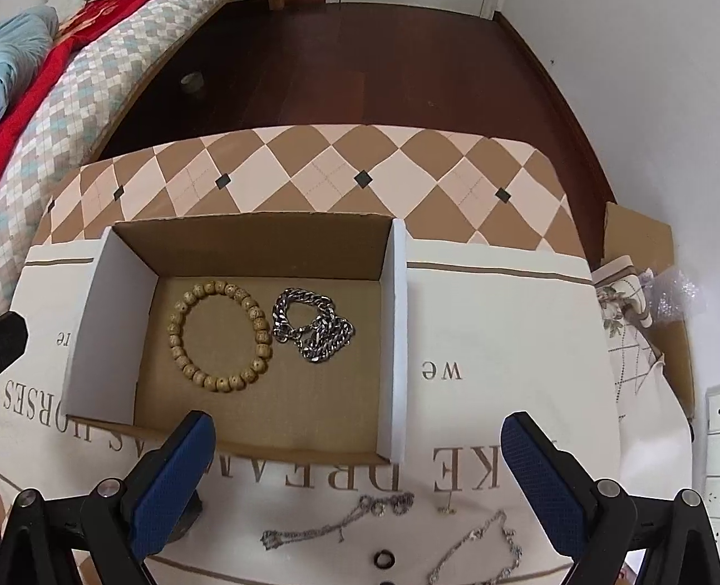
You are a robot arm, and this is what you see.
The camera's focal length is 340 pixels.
Query: what depth is the point at x=180, y=406 at
Report lengths in inches.
Result: 8
Query: What depth does the camera see the point at x=457, y=162 at in inches?
Result: 11
Query: Estimate the camera's range to the point at x=438, y=545. Report lengths in inches.
Result: 7
Query: How much more depth does the point at x=219, y=263 have than the point at x=409, y=550 in inches?
Result: 2
